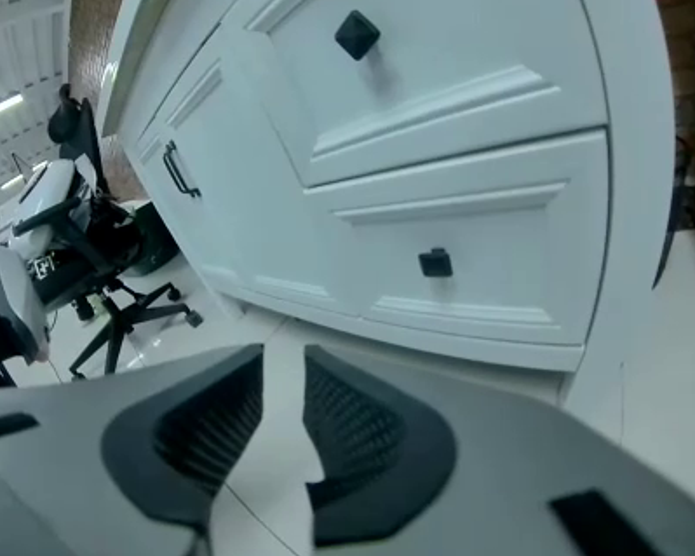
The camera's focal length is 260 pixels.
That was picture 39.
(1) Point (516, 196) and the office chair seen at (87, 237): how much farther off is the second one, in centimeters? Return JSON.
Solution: {"result_cm": 38.8}
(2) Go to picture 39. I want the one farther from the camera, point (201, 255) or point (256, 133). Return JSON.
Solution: {"result": "point (201, 255)"}
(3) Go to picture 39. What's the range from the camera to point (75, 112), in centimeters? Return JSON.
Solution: {"result_cm": 55.8}
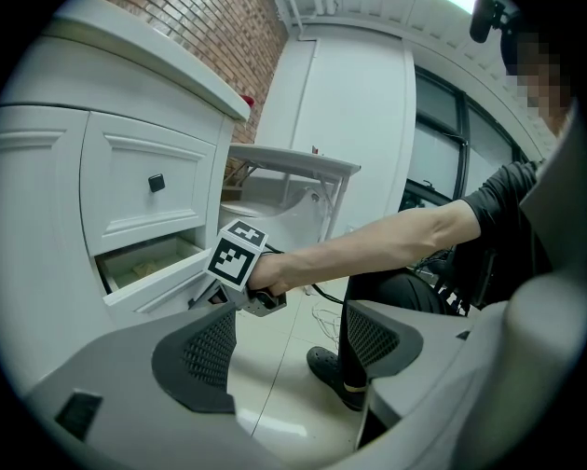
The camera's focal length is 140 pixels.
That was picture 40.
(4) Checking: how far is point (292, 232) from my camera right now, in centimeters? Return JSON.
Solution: {"result_cm": 71.0}
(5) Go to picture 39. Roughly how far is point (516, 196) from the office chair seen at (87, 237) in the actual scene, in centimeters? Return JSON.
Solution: {"result_cm": 102.7}
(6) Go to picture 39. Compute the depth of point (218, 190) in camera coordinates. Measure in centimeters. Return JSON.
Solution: {"result_cm": 39.9}
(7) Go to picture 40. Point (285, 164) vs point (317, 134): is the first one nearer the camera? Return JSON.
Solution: {"result": true}
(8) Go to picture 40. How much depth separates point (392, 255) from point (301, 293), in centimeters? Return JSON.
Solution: {"result_cm": 62.7}
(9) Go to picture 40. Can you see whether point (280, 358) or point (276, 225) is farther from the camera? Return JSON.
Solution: {"result": "point (276, 225)"}
